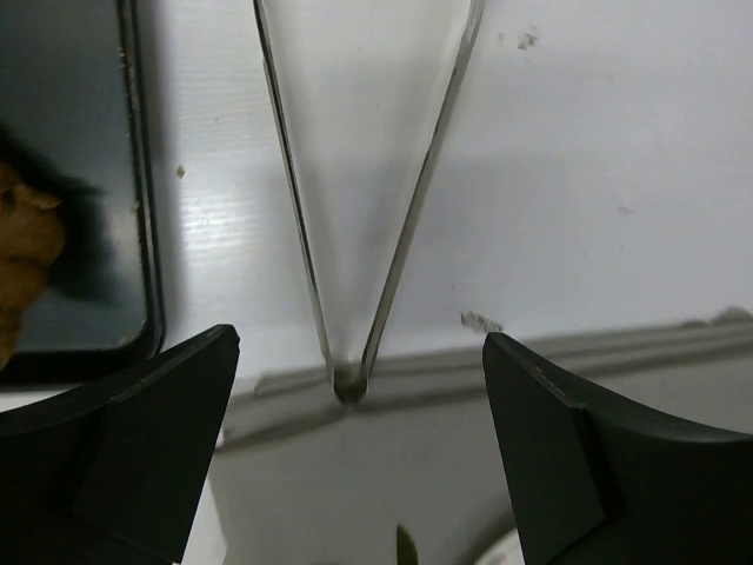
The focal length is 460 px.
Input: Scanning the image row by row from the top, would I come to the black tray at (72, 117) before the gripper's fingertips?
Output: yes
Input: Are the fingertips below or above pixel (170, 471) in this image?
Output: above
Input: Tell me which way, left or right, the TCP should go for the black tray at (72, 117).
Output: left
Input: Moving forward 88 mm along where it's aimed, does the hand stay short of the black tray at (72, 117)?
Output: yes
